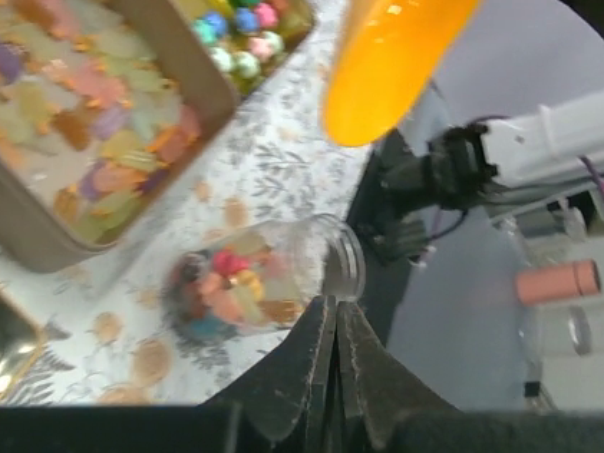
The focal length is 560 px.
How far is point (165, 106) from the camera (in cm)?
42.2
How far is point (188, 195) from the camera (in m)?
0.436
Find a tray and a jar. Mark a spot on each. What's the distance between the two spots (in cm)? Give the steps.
Tray: at (17, 208), depth ≈ 28.5 cm
Jar: at (251, 281), depth ≈ 36.2 cm
Offset in the image plane ≈ 11.6 cm
Depth offset = 36.2 - 28.5 = 7.7 cm
Total distance = √(offset in the image plane² + depth offset²) = √(11.6² + 7.7²) = 13.9 cm
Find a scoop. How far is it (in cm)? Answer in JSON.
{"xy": [390, 43], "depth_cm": 23.7}
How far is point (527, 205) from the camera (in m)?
0.914
